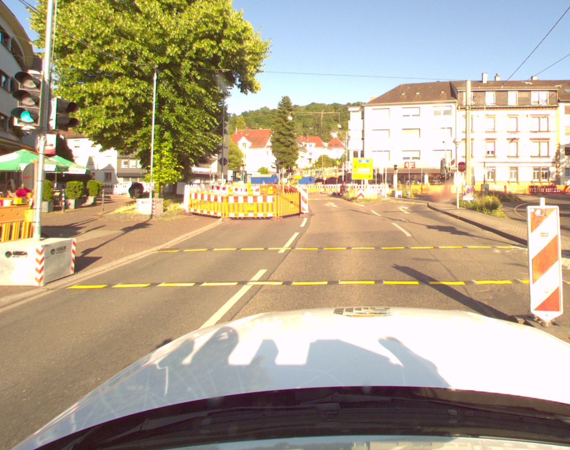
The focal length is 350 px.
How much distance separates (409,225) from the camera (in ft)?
37.3

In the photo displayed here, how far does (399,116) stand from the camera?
145 feet

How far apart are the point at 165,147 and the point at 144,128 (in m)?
1.21

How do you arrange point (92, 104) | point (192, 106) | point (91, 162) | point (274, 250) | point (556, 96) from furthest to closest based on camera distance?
point (91, 162) → point (556, 96) → point (192, 106) → point (92, 104) → point (274, 250)

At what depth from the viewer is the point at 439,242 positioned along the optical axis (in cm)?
809

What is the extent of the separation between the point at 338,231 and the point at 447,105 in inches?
1576

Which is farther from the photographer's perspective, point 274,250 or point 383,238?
point 383,238

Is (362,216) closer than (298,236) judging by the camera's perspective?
No

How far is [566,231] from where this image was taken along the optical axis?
9732 millimetres

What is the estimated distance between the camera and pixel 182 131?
16807 mm

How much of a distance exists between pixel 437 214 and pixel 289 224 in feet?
23.0

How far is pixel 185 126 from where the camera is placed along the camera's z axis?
17.0 meters

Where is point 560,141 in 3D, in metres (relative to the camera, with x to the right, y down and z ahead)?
(35.62, -10.23, 37.76)

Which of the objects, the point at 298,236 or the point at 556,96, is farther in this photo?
the point at 556,96

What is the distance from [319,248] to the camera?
8.23m

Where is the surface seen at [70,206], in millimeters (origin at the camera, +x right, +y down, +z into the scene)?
(-10265, -1096, 19858)

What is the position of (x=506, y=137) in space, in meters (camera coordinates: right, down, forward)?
(29.00, -11.01, 39.67)

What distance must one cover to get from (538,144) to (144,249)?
47824 millimetres

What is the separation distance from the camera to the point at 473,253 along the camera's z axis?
6914mm

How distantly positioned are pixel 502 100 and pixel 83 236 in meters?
46.9

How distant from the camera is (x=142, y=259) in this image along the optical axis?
8158mm

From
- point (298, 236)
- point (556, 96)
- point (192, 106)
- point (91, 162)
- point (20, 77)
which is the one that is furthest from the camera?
point (91, 162)

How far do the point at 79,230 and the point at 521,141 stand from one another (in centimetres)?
4688
